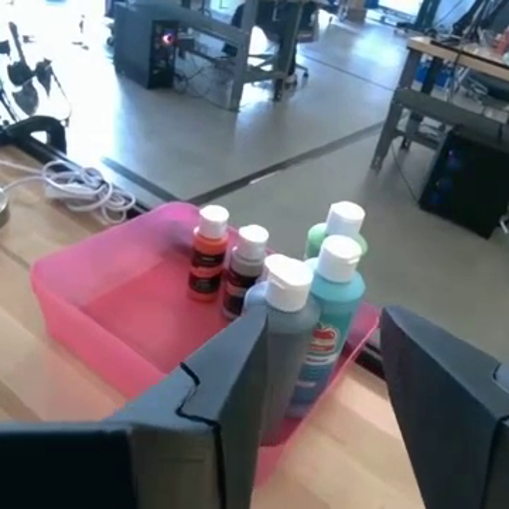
Relative to the gripper's fingertips, which is farther away, the bottle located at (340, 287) or the pink tray located at (122, 317)? The pink tray
Picture the camera frozen in place: which way must the white cap located at (340, 252) move to reach the horizontal centre of the image? Left
Is a 30 centimeters forward movement of the gripper going to overshoot the white cap located at (340, 252) with the fingertips? Yep
